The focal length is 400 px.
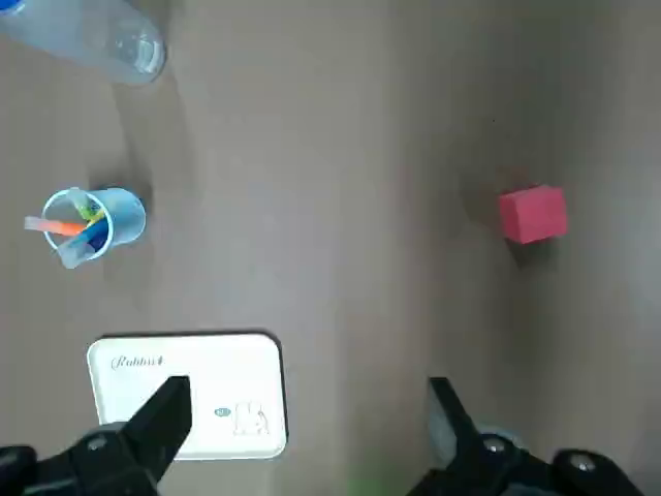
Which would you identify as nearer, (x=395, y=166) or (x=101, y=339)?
(x=395, y=166)

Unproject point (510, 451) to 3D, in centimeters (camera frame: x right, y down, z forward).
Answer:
(4.2, 4.6, 9.3)

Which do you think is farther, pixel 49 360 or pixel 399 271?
pixel 49 360

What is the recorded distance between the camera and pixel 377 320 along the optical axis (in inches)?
24.06

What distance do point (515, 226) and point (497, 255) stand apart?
6.2cm

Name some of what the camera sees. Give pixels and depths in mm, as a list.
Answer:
- cream tray [232,382]: 640 mm

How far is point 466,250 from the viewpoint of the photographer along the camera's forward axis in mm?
585

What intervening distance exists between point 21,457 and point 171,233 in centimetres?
52.9

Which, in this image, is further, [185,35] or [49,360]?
[49,360]

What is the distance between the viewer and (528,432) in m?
0.643

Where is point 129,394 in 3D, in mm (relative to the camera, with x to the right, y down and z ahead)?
(-330, 229, 647)

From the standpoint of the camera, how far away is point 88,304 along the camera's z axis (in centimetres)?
61.8

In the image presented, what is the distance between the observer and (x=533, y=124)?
1.794ft

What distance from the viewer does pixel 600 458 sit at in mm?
89

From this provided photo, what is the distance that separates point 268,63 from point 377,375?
19.07 inches

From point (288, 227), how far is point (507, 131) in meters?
0.334

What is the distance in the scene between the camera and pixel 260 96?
54.8 cm

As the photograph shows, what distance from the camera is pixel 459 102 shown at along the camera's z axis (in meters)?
0.544
